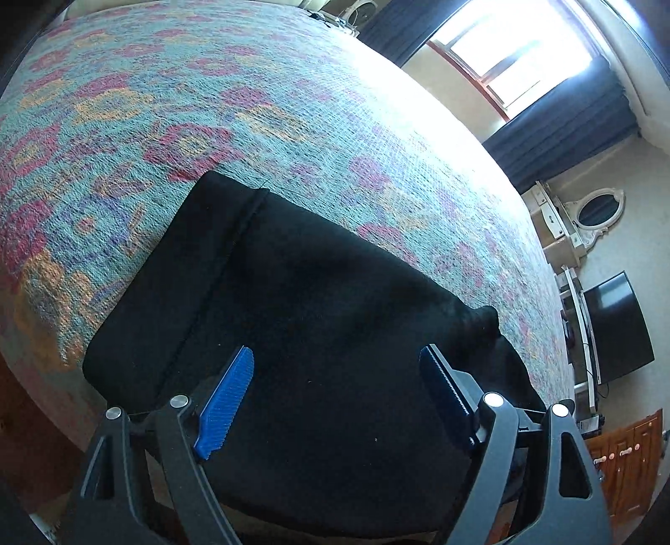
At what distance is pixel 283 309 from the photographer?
0.166 m

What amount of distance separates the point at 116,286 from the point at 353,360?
6.38 inches

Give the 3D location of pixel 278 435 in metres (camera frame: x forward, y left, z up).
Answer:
(0.130, 0.033, -0.089)

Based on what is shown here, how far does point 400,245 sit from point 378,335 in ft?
0.376

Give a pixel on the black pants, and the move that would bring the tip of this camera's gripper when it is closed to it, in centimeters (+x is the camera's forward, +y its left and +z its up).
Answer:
(302,318), offset (3.9, 2.1, 1.1)

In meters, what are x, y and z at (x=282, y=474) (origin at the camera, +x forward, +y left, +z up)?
(0.119, 0.030, -0.112)

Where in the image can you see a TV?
[619,327]

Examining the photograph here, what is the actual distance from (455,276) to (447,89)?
307.7cm

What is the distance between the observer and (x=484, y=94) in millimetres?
2009

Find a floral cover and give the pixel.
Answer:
[209, 92]

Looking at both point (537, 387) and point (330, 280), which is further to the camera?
point (537, 387)

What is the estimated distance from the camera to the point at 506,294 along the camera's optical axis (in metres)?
0.417

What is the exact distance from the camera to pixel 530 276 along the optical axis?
0.626 metres

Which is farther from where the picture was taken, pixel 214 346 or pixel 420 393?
pixel 420 393

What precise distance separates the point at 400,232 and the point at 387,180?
85 mm

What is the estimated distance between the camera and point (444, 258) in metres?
0.314

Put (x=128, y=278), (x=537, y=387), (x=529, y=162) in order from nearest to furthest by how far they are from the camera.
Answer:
1. (x=128, y=278)
2. (x=537, y=387)
3. (x=529, y=162)

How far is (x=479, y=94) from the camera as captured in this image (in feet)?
6.667

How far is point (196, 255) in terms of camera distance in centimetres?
14.2

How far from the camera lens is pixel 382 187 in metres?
0.298
